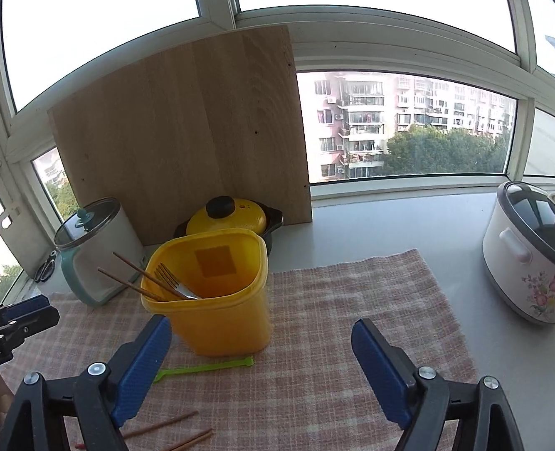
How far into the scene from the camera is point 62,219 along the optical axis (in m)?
0.628

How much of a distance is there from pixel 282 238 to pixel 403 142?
16.20 inches

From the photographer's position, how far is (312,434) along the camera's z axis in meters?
0.220

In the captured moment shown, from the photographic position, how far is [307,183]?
51.7 cm

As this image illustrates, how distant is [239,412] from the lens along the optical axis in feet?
0.826

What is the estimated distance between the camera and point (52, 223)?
1.943ft

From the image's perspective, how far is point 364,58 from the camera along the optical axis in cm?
41.8

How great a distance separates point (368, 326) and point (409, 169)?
65.9cm

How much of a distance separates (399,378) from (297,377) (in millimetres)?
263

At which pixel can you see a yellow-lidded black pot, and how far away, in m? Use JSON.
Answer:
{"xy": [232, 218], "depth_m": 0.423}

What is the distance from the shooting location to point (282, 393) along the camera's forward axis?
0.884 ft

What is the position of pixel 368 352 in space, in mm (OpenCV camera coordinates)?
(38, 51, 91)

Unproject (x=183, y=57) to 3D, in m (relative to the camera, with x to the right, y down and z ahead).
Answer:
(-0.163, -0.313, 0.372)

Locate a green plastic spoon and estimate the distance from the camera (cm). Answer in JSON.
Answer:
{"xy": [207, 367], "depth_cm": 30.2}

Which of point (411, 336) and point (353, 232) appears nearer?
point (411, 336)

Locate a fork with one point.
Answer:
[176,284]

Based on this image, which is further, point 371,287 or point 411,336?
point 371,287

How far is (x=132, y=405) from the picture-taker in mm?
59

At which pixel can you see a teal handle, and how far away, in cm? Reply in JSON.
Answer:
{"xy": [68, 272], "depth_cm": 33.0}

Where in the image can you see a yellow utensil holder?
[215, 290]

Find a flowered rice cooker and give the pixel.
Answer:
(535, 253)

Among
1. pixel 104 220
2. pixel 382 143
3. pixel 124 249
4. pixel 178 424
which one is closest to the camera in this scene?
pixel 178 424

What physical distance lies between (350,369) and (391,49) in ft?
1.893
